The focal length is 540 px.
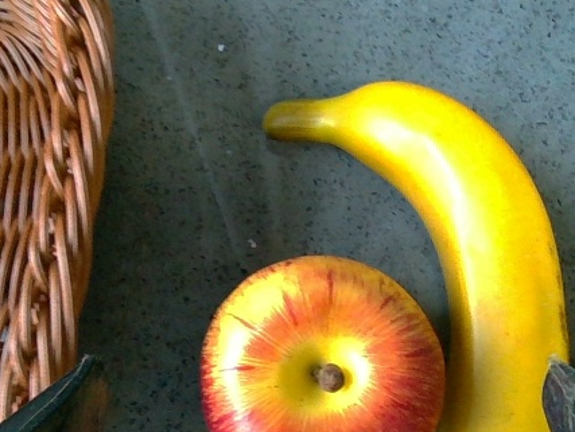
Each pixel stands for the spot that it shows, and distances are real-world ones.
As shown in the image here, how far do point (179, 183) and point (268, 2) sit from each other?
0.317ft

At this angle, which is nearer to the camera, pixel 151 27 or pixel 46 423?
pixel 46 423

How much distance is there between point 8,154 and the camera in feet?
0.697

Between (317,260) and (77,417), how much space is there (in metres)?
0.086

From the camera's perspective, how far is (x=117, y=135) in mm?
235

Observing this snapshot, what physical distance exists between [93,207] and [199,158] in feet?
0.287

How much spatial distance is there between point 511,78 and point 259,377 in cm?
17.5

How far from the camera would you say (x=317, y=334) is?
0.142 m

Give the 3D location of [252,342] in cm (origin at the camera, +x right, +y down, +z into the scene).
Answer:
(-0.9, 3.4, 14.1)

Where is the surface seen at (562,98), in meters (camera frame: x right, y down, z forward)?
(0.115, -0.049, 0.233)

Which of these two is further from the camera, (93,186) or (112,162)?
(112,162)

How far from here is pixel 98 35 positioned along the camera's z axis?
16.0cm

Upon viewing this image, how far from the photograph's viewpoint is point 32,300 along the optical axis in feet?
0.442

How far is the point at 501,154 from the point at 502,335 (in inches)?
2.39

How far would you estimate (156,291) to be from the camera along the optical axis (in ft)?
0.690

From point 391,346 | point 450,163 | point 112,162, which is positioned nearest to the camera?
point 391,346

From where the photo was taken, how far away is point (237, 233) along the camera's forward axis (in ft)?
0.714

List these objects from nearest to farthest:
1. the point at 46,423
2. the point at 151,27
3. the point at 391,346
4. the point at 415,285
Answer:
the point at 46,423 < the point at 391,346 < the point at 415,285 < the point at 151,27

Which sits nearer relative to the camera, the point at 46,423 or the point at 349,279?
the point at 46,423

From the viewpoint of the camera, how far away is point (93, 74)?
156 mm

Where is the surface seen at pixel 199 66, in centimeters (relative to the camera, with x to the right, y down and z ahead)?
(-3.9, -6.6, 24.5)

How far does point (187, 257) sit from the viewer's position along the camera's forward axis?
0.705ft

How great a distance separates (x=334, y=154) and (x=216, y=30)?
8.2cm
